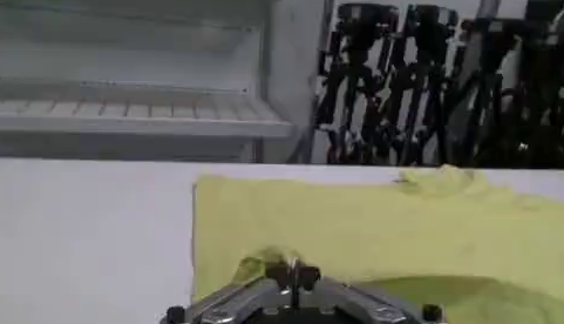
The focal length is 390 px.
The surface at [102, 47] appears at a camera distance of 1160 mm.
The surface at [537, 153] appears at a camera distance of 1231 mm.
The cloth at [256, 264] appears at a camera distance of 305 mm.
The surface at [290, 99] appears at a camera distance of 1062 mm.
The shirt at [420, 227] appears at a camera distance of 421 mm.
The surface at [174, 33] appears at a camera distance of 1208 mm.
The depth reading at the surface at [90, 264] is 291 mm.
